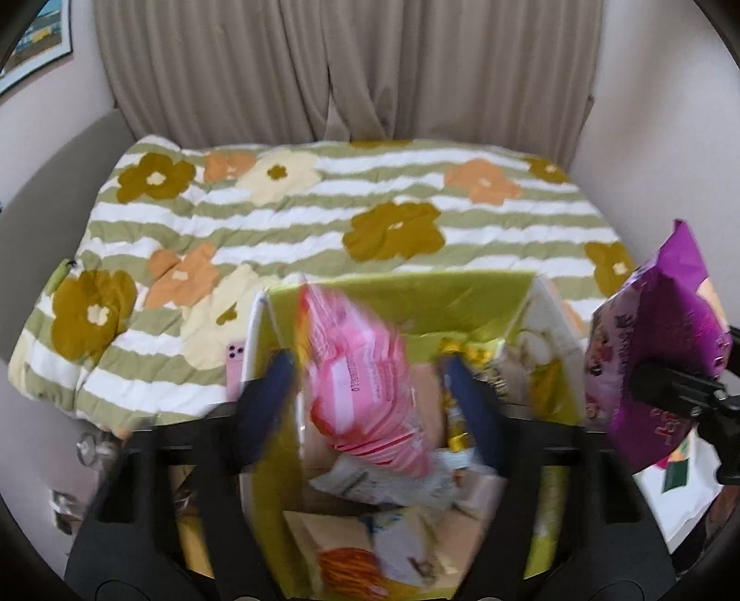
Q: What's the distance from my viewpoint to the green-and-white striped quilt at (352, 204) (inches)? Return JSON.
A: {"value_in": 31.7}
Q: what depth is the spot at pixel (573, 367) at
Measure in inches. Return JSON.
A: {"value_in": 7.5}
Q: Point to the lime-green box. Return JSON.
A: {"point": [463, 289]}
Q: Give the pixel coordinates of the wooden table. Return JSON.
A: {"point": null}
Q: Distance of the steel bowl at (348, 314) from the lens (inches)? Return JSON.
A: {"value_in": null}
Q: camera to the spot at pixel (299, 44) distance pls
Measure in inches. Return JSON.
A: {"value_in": 29.4}
